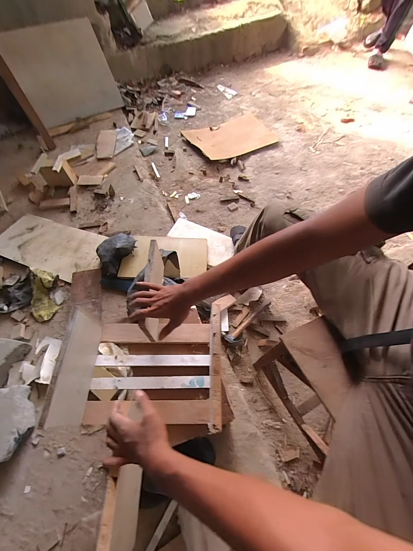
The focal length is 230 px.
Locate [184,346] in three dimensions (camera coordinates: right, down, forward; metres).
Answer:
(-0.064, 0.203, 0.670)

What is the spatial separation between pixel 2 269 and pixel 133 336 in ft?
2.706

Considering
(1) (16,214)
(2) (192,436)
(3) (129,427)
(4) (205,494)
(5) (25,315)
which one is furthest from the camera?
(1) (16,214)

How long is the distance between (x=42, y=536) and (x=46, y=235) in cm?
109.9

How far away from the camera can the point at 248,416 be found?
78.3cm

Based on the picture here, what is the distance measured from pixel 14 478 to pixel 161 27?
285.2 cm

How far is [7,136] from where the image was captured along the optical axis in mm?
1587

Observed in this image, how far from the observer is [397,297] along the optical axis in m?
0.418

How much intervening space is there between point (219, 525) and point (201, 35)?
3.019 metres

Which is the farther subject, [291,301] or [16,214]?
[16,214]

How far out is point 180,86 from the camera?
1.883m

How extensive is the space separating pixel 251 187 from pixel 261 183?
6.5 cm

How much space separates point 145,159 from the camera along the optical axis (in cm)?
146.6

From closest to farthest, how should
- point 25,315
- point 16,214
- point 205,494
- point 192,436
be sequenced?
point 205,494 → point 192,436 → point 25,315 → point 16,214

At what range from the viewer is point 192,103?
1758mm

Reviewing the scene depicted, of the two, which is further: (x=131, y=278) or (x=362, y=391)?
(x=131, y=278)

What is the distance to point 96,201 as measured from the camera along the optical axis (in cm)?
126.3

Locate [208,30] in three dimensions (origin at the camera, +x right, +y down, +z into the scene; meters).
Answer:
(0.018, -2.161, 2.066)

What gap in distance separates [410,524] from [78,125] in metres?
2.193

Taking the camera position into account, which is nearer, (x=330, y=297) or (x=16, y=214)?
(x=330, y=297)

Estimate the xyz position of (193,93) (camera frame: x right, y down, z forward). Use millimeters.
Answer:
(-102, -1417, 1822)

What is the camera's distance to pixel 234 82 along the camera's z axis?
1894mm

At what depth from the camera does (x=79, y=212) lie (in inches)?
48.64
